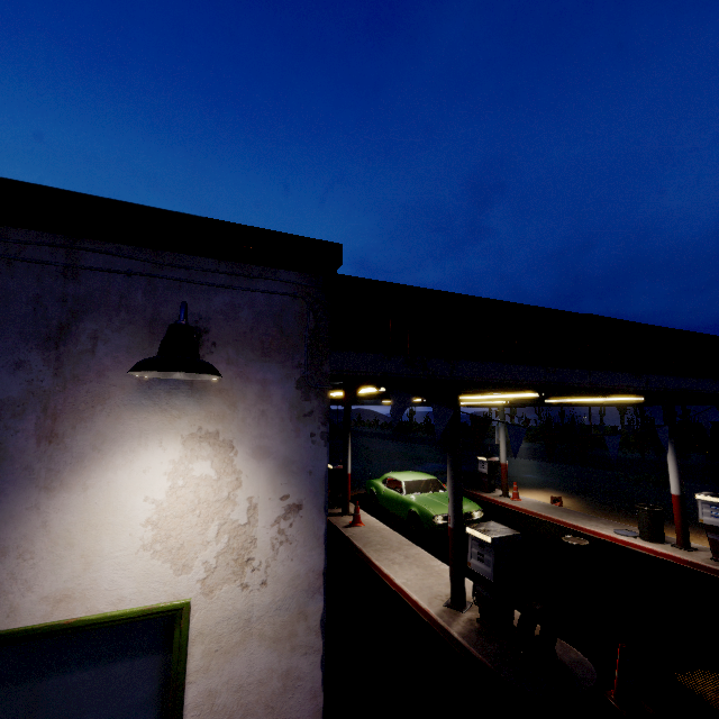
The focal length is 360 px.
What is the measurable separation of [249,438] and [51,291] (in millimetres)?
1516

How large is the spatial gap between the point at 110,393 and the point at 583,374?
4.35 metres

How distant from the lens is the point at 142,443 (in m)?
2.28

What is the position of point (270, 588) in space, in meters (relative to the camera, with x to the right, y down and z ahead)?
(-0.61, 1.56, 2.46)

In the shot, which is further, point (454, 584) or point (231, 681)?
point (454, 584)

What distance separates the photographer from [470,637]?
5.68 meters

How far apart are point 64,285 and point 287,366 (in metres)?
1.46

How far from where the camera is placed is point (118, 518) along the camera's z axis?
2.18 meters

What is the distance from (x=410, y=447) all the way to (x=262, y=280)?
38046 mm

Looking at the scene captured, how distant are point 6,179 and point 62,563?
2259 mm

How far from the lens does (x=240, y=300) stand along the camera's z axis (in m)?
2.63

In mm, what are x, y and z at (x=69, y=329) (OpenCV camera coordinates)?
(-1783, -183, 2207)

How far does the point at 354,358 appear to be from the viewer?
2.91 meters

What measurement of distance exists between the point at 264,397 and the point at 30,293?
4.97 ft

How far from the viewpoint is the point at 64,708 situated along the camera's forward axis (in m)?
2.02

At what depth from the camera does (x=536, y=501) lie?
14461 millimetres

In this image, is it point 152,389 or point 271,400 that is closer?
point 152,389

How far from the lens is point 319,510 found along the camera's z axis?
2650 mm

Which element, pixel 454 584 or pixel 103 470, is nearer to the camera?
pixel 103 470

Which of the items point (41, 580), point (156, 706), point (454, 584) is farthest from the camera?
point (454, 584)

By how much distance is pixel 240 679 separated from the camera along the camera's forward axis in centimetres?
232

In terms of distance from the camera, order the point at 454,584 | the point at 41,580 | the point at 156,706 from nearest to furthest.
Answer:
the point at 41,580, the point at 156,706, the point at 454,584

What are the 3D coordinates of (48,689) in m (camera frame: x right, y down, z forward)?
(-1.73, 1.84, 2.00)
